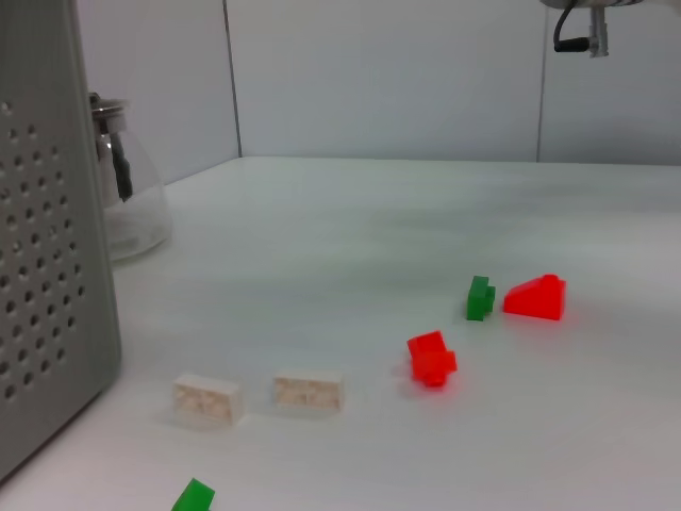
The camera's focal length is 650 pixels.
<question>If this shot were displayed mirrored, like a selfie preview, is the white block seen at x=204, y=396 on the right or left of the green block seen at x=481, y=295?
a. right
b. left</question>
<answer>a.</answer>
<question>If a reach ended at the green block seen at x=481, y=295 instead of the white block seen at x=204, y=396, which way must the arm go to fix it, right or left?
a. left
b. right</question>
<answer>a.</answer>
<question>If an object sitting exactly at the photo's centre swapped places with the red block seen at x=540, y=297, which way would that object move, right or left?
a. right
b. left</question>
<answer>a.</answer>
